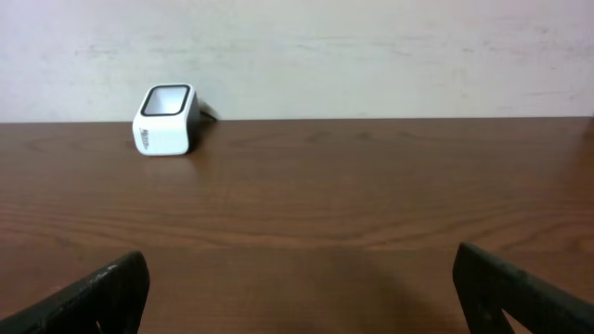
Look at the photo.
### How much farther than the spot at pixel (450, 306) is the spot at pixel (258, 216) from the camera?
Roughly 10.8 centimeters.

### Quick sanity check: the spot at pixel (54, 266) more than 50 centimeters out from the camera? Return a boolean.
false

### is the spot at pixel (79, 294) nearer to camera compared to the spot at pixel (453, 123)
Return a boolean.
true

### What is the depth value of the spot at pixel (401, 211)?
It's about 35.9 centimeters away.

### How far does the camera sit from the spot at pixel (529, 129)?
Around 53.6 centimeters.

